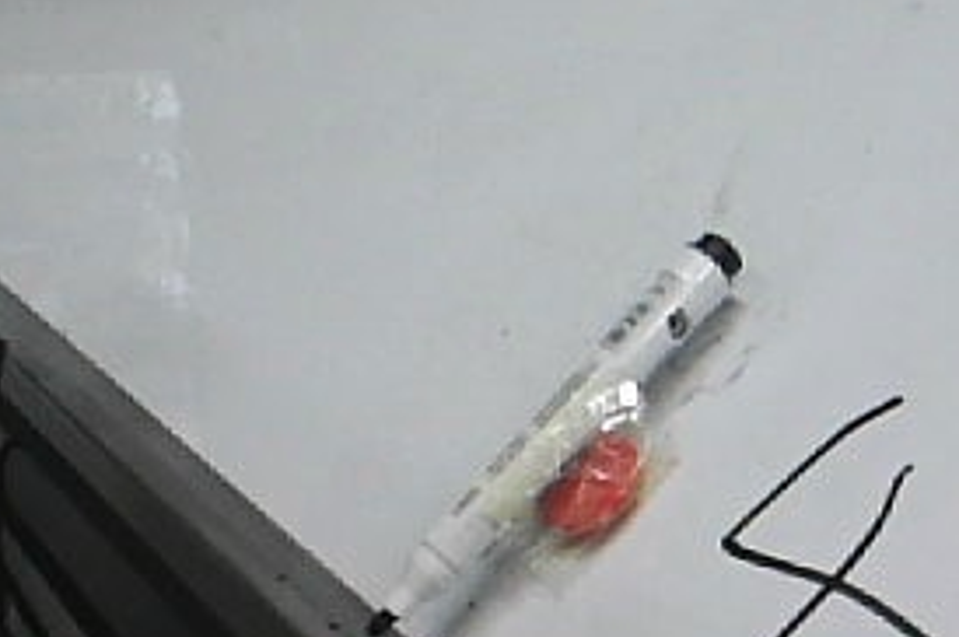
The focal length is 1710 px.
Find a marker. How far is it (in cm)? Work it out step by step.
Pixel: (484, 523)
Edge pixels: (402, 619), (731, 246)
Span in the image = sqrt((731 - 402)^2 + (619 - 246)^2) = 497 px
Real span ≈ 12.4 cm
Distance from the camera = focal length * real span / span in the image = 1710 * 12.4 / 497 = 42.7 cm
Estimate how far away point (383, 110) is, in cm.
58.8
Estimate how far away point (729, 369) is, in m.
0.426
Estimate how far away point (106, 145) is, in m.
0.696
